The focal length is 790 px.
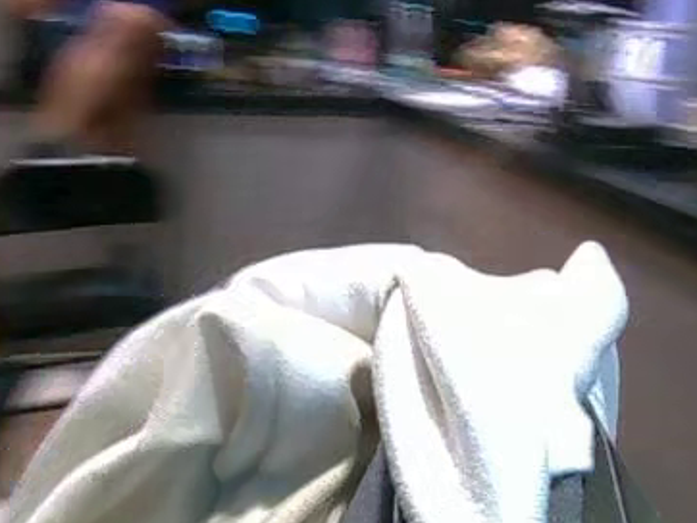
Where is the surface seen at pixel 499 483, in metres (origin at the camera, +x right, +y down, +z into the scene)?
(0.014, 0.021, 0.073)

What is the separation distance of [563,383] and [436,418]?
0.016m

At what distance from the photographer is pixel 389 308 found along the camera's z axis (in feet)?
0.317

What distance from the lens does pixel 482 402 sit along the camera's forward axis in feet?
0.259

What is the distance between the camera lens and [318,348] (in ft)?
0.329

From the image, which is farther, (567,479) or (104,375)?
(104,375)

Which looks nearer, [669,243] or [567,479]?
[567,479]

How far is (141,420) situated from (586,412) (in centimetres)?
5.9

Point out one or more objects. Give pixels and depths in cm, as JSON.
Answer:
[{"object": "cloth", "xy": [245, 452], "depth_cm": 10.0}]

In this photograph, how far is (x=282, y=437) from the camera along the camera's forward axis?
0.099 metres

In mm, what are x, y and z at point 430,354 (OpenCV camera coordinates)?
(9, 10, 84)

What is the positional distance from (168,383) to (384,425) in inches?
1.44

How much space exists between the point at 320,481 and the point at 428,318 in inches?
1.07

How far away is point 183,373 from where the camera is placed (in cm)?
10.2

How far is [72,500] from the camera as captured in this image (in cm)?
10.4

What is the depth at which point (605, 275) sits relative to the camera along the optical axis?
4.77 inches

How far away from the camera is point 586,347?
0.095 meters
